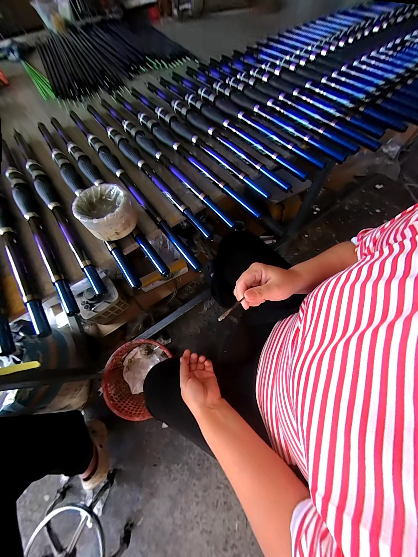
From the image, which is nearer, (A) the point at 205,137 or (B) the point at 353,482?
(B) the point at 353,482

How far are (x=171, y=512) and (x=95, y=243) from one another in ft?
3.618

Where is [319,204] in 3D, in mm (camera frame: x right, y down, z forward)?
(798, -540, 1312)

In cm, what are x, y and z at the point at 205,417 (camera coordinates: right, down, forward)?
(-0.7, 24.0, 31.2)

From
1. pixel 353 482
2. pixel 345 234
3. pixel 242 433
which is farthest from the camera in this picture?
pixel 345 234

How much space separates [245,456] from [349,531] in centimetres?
18.4

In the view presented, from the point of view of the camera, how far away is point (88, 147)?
454 mm

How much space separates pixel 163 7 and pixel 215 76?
24.51 inches

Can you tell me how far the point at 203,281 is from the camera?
3.687 ft

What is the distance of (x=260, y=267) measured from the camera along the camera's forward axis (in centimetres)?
27.3

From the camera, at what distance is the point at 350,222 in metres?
1.279

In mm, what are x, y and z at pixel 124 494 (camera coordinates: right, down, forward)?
(-353, 904, 759)

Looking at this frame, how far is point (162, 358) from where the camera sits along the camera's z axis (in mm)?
799

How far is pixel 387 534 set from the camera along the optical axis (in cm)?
11.4

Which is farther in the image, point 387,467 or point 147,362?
point 147,362

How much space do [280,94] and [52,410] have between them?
138.4 centimetres

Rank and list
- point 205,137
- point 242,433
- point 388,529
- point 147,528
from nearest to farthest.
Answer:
point 388,529
point 242,433
point 205,137
point 147,528

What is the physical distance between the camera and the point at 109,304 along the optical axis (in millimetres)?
851

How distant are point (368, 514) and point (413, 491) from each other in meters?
0.033

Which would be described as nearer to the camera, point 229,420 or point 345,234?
point 229,420

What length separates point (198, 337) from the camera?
1048 mm

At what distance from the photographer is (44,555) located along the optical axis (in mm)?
691

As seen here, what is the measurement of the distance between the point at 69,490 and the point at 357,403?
1224 millimetres
